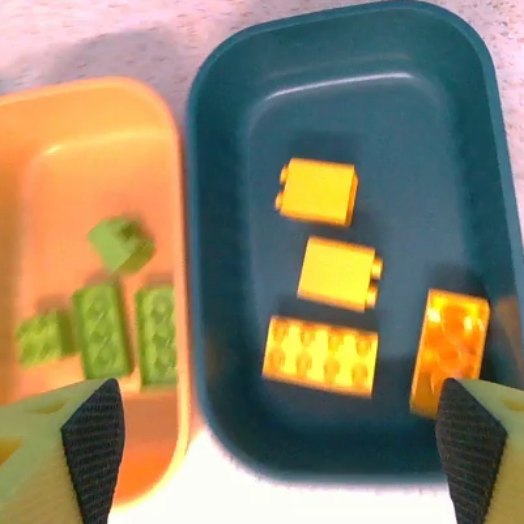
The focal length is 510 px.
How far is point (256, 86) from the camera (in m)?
0.33
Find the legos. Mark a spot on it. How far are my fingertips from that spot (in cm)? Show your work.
Where the fingertips would meet: pixel (280, 405), depth ≈ 9.3 cm
Legos: pixel (322, 354), depth ≈ 29.4 cm
Ahead = object depth - fingertip depth = 29.4 - 9.3 = 20.1 cm
Right of the fingertips ≈ 2.7 cm
Down from the fingertips ≈ 4.5 cm
Total distance = √(ahead² + right² + down²) = √(20.1² + 2.7² + 4.5²) = 20.8 cm
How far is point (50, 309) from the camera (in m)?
0.36
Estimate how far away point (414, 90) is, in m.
0.32
